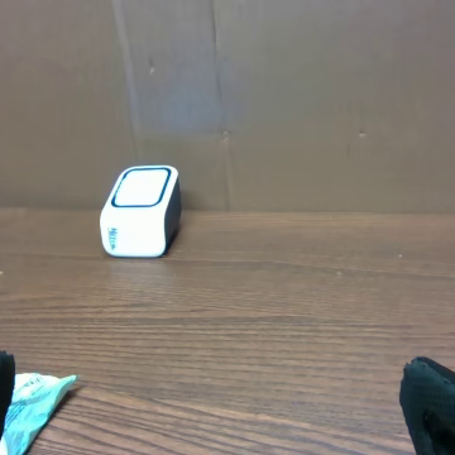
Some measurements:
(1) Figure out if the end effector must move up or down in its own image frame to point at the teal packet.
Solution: Down.
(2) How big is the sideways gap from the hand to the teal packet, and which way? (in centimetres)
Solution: Left 13.6 centimeters.
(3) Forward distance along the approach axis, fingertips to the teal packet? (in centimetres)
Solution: 16.9 centimeters.
